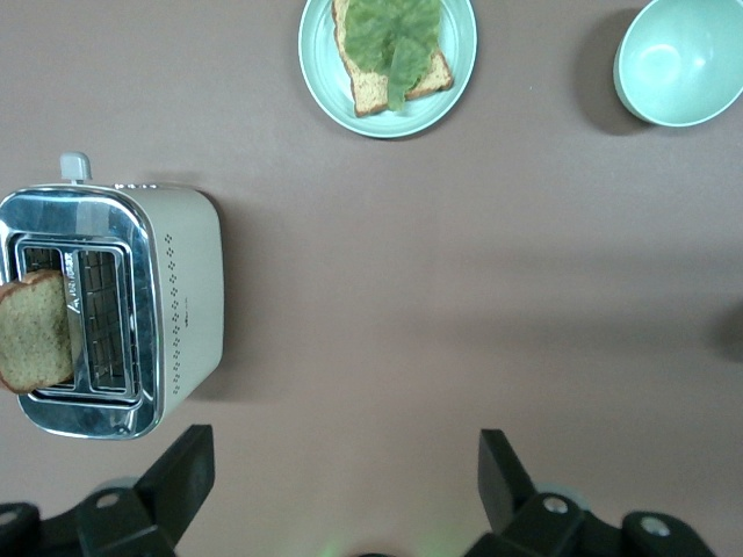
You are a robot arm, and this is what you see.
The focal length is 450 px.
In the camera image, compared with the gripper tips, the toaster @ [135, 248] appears higher.
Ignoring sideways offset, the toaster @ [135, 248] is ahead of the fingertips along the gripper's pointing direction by 0.251 m.
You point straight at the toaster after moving 0.209 m to the left and 0.072 m up.
